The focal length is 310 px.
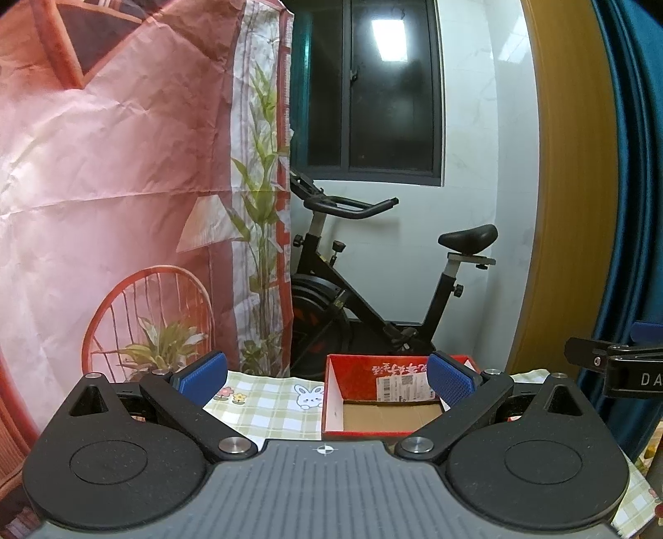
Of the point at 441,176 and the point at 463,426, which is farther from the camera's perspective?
the point at 441,176

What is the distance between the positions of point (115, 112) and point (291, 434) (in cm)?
68.3

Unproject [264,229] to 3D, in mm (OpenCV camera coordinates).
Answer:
(-206, -168, 1010)

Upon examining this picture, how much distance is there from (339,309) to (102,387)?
49.65 inches

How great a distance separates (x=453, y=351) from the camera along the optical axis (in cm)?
157.0

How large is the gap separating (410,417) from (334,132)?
1498mm

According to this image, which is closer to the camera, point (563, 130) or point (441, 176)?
point (563, 130)

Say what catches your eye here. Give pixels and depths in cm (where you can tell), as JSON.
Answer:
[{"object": "wrinkled pink backdrop", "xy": [116, 158], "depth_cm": 41.3}, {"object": "black exercise bike", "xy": [354, 301], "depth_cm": 133.2}, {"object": "green-and-white checked tablecloth", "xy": [265, 404], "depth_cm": 63.8}, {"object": "dark window", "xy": [375, 89]}]

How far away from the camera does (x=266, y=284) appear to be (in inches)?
41.65

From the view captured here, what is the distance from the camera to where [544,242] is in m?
0.761

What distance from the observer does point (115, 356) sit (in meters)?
0.456

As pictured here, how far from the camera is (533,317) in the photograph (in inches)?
32.46

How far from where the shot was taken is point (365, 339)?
1.387 meters

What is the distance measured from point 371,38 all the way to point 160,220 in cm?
161.2

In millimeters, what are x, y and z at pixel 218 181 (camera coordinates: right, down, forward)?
(-275, -247, 723)

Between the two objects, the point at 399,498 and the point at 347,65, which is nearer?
the point at 399,498

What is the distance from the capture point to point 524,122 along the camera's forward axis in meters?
0.883

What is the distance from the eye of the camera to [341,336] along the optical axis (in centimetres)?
137.9
